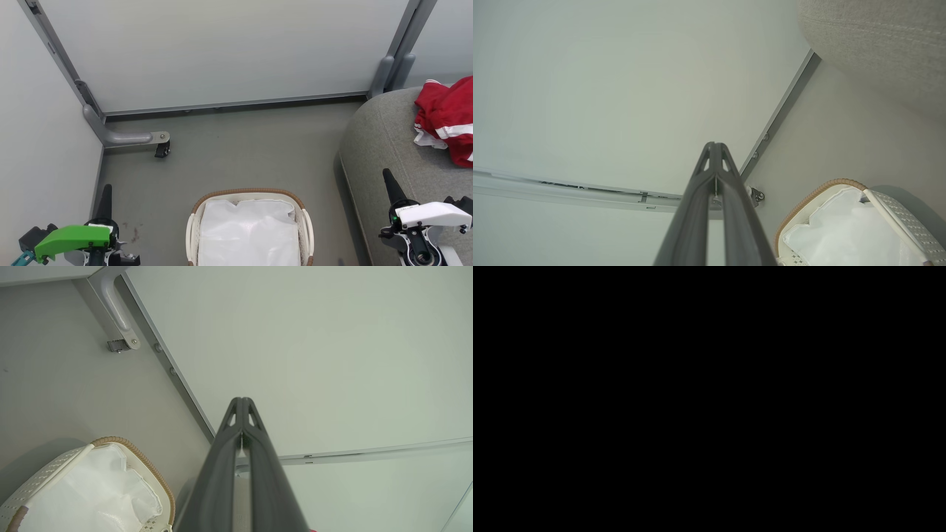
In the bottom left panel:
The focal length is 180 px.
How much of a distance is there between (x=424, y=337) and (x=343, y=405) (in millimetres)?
313

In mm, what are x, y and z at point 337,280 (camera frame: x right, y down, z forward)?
(262, -292, 459)

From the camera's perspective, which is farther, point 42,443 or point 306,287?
point 306,287

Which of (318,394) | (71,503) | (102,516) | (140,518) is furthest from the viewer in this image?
(318,394)

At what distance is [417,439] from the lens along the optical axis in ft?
2.307

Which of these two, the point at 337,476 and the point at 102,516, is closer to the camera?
the point at 102,516

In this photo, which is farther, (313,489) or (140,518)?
(313,489)

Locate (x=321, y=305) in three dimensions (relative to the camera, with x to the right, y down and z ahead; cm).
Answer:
(24.0, -24.5, 50.1)

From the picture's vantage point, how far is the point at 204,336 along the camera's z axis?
618mm

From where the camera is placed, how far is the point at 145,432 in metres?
0.606

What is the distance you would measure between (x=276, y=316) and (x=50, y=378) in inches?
23.80

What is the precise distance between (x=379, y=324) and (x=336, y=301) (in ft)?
0.468

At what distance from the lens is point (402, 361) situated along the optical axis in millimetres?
535

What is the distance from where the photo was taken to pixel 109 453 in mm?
379

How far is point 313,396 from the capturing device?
2.233 feet

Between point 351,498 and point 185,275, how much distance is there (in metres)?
1.368

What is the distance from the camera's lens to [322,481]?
974mm

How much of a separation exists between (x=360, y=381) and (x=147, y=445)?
29.94 inches

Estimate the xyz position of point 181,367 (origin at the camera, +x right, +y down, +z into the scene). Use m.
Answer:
(-0.217, -0.100, 0.705)

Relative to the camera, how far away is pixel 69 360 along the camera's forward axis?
435 millimetres

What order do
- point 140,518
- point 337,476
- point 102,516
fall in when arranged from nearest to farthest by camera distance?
point 102,516 → point 140,518 → point 337,476

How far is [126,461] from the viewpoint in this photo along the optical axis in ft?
1.347

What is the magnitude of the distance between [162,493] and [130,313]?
60.9 cm
